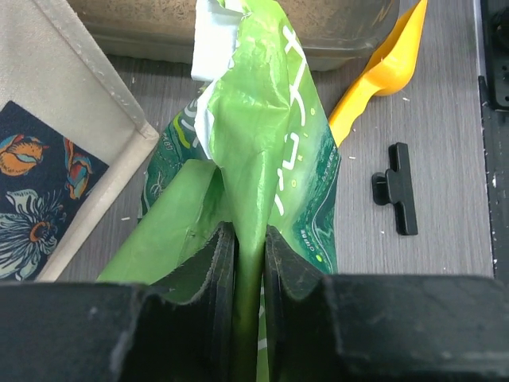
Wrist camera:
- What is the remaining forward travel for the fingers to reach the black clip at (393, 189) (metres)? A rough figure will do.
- Roughly 0.12 metres.
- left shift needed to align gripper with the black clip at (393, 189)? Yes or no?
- no
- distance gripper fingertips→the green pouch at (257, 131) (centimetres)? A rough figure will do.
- About 5 centimetres.
